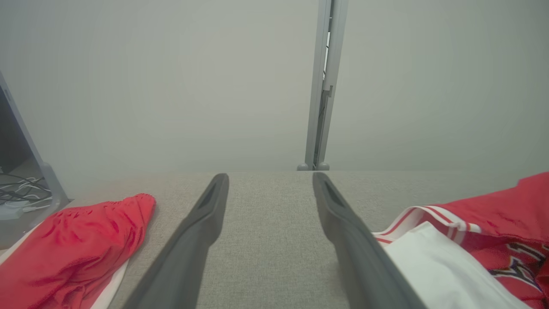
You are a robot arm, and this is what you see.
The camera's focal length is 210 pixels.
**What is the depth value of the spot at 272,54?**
Roughly 58.6cm

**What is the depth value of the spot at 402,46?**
Roughly 58.1cm

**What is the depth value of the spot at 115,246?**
Roughly 21.9cm

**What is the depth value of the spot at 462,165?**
Roughly 75.3cm

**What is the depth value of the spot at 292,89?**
Roughly 63.1cm

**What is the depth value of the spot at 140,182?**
Roughly 42.0cm

